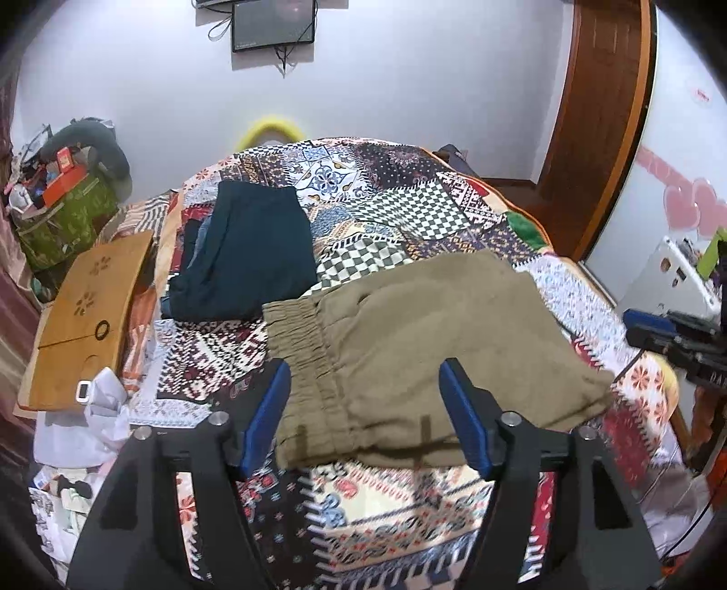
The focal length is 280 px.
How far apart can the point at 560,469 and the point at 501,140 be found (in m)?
2.300

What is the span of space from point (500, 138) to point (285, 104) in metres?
1.569

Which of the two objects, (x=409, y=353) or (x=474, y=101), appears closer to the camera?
(x=409, y=353)

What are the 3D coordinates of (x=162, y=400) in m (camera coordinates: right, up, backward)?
(-0.268, -0.143, -0.277)

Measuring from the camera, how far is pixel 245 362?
1.046 feet

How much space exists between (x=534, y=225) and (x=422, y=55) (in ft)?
4.436

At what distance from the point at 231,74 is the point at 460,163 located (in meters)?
1.438

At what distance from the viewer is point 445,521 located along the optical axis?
135 millimetres

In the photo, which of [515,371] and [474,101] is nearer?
[515,371]

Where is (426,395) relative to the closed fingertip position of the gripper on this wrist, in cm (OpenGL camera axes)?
(4.6, -4.1, -6.2)

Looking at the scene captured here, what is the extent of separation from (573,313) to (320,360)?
1.288 feet

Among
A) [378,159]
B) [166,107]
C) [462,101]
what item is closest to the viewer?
[378,159]

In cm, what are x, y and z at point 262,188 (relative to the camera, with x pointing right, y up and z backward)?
(-22.1, 22.4, -54.3)

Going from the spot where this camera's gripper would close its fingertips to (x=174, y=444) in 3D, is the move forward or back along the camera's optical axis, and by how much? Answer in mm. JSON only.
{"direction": "back", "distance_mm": 68}

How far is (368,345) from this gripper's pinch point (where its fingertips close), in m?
0.102

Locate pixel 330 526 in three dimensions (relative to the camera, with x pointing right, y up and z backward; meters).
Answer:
(-0.024, -0.159, -0.139)

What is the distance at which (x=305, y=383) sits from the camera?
208 mm

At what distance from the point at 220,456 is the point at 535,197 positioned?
261.3cm

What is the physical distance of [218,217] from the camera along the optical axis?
468 mm

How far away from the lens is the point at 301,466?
17.5 centimetres

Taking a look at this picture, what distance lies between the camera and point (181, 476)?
0.217m

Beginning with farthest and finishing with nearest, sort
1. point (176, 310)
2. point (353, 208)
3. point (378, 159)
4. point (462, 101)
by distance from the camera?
point (462, 101) > point (378, 159) > point (353, 208) > point (176, 310)

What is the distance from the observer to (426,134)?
1.568 meters

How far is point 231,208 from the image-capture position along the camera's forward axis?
488 millimetres

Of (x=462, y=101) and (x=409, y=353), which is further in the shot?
(x=462, y=101)

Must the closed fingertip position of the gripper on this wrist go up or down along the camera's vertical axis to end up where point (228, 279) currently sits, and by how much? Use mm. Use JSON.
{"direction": "up", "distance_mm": 55}

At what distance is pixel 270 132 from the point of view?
49.42 inches
